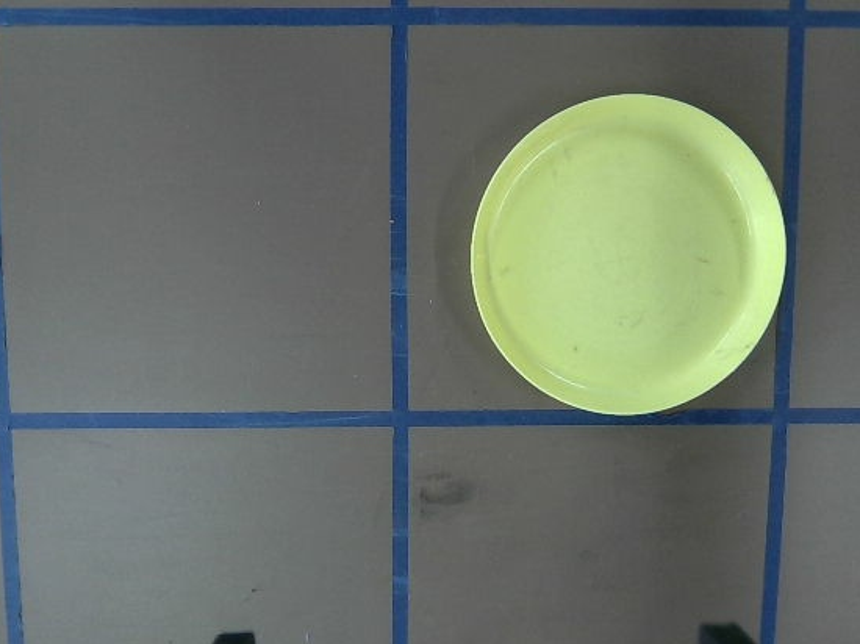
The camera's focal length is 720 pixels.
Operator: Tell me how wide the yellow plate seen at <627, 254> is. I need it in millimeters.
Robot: 185 millimeters
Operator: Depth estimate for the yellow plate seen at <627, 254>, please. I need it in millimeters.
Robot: 437 millimeters
